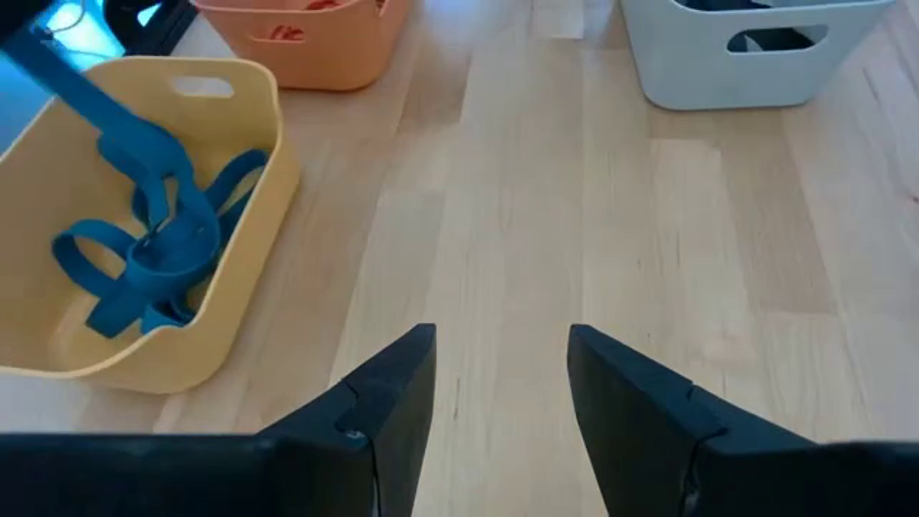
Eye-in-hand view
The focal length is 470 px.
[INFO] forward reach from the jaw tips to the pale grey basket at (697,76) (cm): 24
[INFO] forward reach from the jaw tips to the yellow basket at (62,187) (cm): 19
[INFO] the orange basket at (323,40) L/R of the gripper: left
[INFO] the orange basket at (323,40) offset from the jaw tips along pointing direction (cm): 27
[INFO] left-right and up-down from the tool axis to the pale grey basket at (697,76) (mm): 149 right and 67 up
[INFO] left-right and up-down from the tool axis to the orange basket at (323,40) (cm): 11 left and 9 up
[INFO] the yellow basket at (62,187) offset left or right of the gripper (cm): 26 left
